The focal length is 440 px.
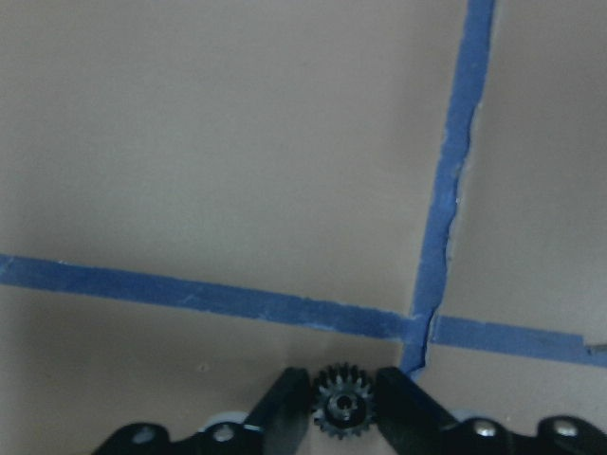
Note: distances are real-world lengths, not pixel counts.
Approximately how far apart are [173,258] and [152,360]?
36 mm

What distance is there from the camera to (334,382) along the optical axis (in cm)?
14.1

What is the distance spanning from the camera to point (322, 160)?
140 mm

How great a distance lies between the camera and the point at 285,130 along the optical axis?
0.456ft

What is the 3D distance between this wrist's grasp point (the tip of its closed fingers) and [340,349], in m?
0.022

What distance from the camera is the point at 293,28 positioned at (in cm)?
13.5

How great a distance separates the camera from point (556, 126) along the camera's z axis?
0.139m

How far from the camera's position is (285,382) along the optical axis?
0.131 meters

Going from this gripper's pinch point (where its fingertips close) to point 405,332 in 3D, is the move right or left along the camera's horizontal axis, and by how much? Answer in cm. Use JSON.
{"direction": "right", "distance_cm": 2.1}

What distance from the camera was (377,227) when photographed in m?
0.143

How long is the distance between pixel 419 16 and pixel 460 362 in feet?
0.369

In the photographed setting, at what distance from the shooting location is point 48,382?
14.8 centimetres

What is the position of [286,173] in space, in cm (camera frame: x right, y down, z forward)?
(-0.6, -1.8, 14.0)

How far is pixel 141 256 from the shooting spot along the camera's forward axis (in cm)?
14.3

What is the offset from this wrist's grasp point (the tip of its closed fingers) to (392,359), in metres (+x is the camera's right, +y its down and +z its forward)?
(0.016, -0.014, -0.013)

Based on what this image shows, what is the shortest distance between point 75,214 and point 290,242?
0.070 metres

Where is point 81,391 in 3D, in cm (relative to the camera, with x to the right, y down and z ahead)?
(-7.6, 5.5, 14.8)

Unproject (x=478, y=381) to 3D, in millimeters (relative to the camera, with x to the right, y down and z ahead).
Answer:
(58, 52, 149)

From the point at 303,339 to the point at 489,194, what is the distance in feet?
0.253

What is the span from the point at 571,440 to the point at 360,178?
87 mm

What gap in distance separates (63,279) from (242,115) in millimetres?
79
